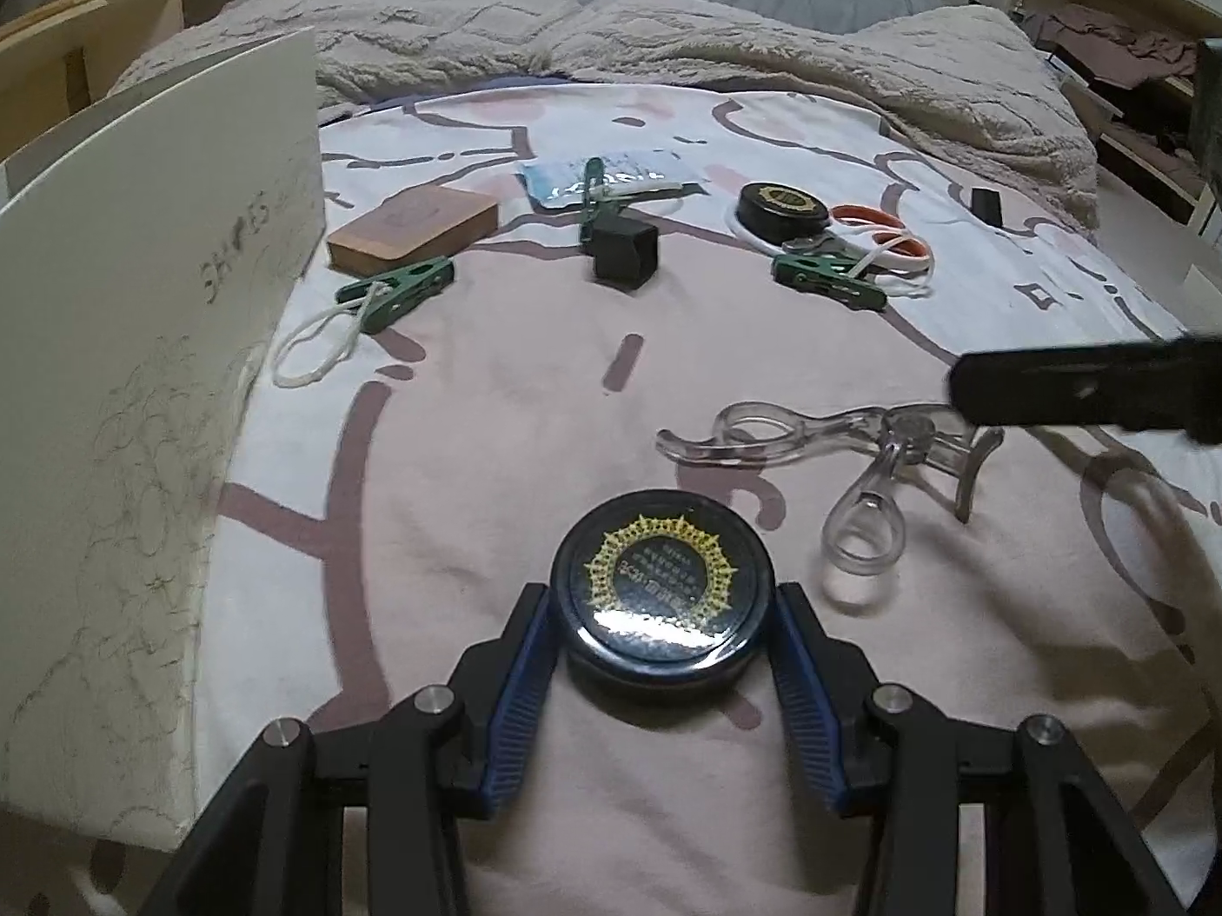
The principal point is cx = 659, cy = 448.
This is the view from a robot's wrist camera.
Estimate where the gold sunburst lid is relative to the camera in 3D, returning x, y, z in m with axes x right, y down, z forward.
0.001, 0.024, 0.109
